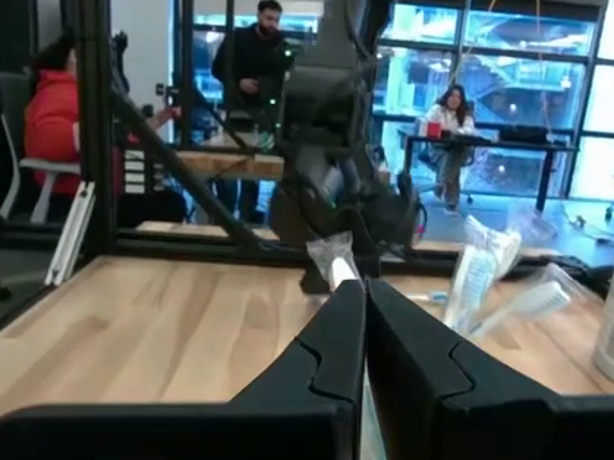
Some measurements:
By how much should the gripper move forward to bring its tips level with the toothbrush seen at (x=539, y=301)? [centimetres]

Roughly 14.3 centimetres.

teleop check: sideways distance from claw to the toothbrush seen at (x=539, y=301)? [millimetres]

Best guess: 110 millimetres to the right.

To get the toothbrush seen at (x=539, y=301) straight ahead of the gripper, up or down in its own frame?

It's down.

